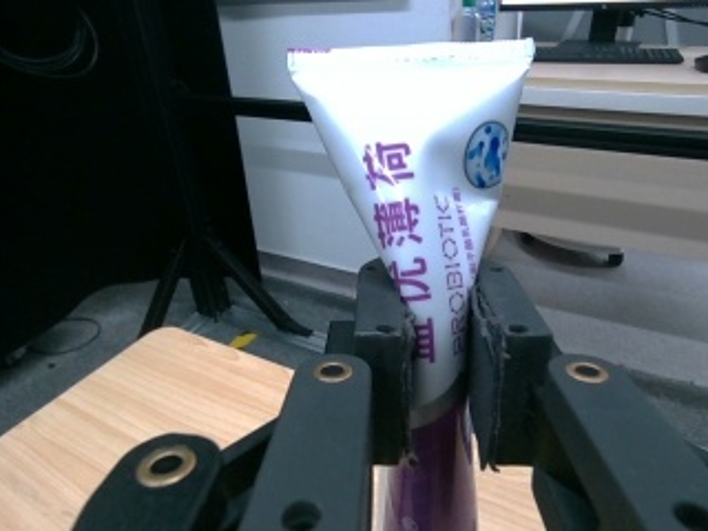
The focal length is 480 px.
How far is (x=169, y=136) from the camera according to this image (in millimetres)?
1280

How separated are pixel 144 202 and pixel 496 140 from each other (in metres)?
1.607

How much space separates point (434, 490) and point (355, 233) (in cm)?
151.1

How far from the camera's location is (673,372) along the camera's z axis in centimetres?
124.9

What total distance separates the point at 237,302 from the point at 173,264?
30.6 centimetres

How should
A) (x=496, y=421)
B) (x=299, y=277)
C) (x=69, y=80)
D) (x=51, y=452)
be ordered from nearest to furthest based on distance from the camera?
(x=496, y=421)
(x=51, y=452)
(x=69, y=80)
(x=299, y=277)

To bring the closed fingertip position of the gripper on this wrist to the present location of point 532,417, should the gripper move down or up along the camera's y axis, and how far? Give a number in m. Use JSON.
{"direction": "down", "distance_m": 0.018}

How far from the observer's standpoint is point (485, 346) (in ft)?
0.267

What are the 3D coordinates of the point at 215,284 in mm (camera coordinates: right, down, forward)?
(-452, 62, 1622)

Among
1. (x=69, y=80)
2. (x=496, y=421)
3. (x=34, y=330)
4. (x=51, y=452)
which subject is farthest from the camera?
(x=34, y=330)

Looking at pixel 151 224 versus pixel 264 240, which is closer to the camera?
pixel 151 224

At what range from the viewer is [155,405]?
483mm

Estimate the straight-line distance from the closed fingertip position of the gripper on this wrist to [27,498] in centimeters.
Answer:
44.4

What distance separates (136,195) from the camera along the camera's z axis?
1510mm

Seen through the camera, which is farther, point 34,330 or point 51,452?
point 34,330

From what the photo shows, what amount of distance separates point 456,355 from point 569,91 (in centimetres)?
114.7

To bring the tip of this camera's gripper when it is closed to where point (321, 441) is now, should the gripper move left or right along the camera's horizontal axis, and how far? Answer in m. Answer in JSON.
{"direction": "left", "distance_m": 0.021}

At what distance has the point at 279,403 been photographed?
1.547 feet

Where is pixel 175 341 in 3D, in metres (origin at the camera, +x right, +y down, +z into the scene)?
(-0.204, 0.088, 0.569)

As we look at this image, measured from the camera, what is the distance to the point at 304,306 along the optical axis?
1697 millimetres

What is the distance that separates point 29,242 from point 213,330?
0.567m

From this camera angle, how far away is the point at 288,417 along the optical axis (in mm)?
61

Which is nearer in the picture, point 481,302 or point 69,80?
point 481,302

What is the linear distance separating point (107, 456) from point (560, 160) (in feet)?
3.743

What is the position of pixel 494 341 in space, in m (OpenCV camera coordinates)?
(0.023, 0.013, 0.078)

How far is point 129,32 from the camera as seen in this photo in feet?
3.793

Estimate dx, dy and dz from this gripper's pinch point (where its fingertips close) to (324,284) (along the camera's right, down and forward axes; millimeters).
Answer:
(-123, 62, 1670)
